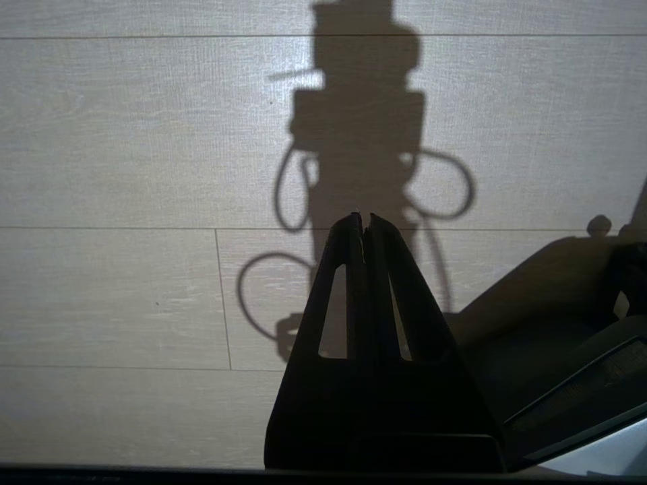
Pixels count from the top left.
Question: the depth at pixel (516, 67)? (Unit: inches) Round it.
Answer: 16 in

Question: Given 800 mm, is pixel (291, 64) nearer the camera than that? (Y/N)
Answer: Y

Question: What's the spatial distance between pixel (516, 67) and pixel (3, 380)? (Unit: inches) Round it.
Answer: 28 in

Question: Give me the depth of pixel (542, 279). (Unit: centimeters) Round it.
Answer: 50 cm

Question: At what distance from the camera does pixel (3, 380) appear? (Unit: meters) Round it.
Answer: 0.58 m

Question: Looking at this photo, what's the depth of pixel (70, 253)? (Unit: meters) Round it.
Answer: 0.50 m

